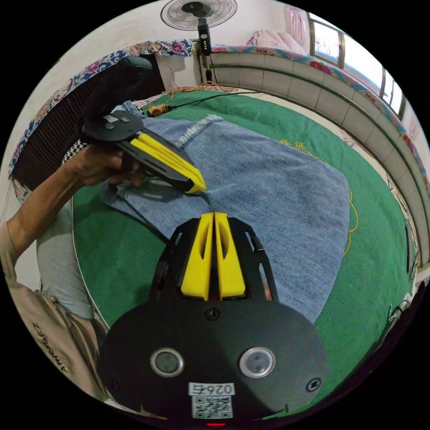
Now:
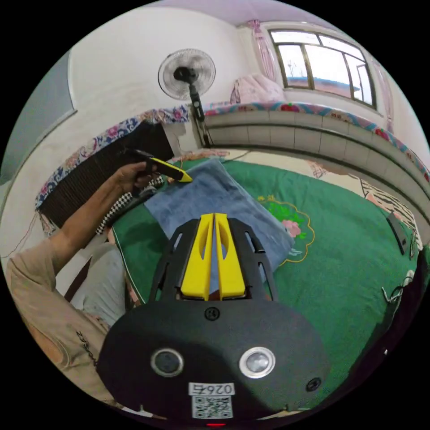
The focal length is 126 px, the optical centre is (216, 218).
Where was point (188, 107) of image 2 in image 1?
[192, 43]
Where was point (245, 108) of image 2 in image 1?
[265, 51]
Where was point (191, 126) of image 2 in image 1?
[193, 62]
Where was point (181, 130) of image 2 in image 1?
[179, 64]
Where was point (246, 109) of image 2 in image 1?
[265, 53]
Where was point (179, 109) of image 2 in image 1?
[181, 43]
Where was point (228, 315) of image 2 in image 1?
on the gripper
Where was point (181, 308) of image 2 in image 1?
on the gripper
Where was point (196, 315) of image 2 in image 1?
on the gripper
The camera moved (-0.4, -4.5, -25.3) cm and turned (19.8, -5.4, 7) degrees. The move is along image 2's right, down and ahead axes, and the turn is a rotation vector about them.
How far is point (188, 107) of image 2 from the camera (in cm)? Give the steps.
In image 1: (192, 43)
Lens distortion: too large to triangulate
Estimated depth ≈ 143.7 cm
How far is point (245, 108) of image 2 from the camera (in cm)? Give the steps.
In image 1: (265, 51)
Lens distortion: too large to triangulate
Estimated depth ≈ 119.7 cm
